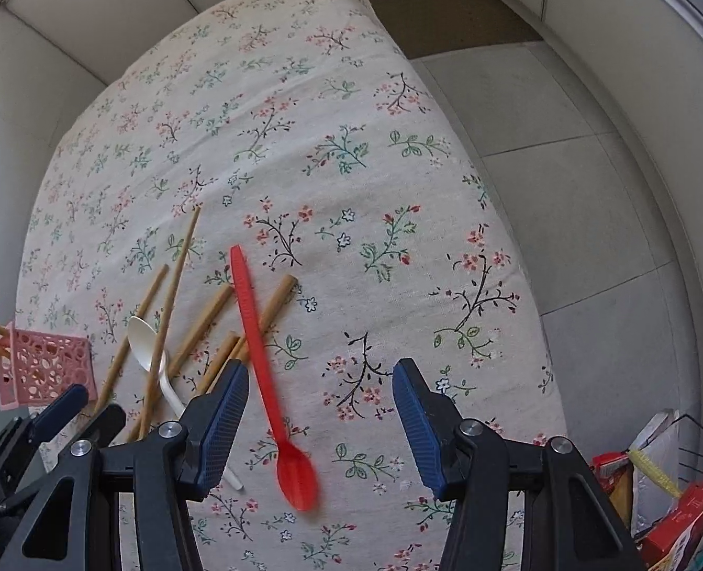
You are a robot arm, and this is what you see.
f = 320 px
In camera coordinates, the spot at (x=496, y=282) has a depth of 7.2 inches.
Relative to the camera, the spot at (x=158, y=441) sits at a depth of 2.5 inches.
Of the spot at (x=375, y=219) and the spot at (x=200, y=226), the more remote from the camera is the spot at (x=200, y=226).
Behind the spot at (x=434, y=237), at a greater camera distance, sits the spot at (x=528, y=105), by 13.1 inches.
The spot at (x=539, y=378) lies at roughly 6.6 inches from the camera.
